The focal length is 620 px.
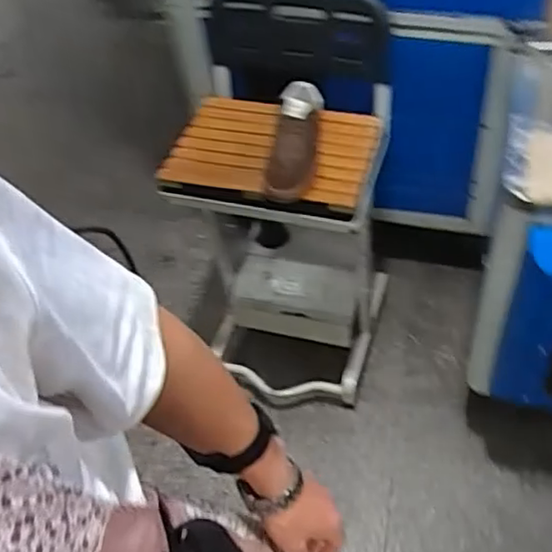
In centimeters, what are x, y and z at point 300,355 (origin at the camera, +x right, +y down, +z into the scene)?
(6.7, 20.5, 158.0)

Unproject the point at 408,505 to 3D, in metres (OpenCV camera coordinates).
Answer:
(0.301, 0.522, 1.343)

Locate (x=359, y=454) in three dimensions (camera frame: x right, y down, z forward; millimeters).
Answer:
(204, 432, 1461)

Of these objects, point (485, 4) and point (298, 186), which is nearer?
point (298, 186)

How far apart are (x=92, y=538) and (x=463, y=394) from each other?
1394mm

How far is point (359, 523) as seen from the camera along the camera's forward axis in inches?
54.32

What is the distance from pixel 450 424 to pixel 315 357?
1.247 feet

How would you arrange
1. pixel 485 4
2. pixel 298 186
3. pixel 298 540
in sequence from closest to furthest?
1. pixel 298 540
2. pixel 298 186
3. pixel 485 4

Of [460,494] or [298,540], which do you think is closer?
[298,540]

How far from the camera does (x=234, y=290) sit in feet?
5.211

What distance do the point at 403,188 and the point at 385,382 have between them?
521 millimetres

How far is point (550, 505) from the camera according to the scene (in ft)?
4.455

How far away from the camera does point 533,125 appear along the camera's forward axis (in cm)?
100.7

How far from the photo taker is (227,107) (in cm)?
134.3

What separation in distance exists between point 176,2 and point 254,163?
476 mm

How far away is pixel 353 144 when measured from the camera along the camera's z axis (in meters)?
1.214

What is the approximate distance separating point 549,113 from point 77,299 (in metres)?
1.061

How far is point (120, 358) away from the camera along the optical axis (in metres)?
0.393

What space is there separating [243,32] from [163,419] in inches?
39.72

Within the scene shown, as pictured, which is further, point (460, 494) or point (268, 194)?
point (460, 494)

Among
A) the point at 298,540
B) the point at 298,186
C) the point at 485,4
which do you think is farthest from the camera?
the point at 485,4

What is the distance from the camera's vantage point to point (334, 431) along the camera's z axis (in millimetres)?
1509

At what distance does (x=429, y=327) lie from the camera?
1654 mm
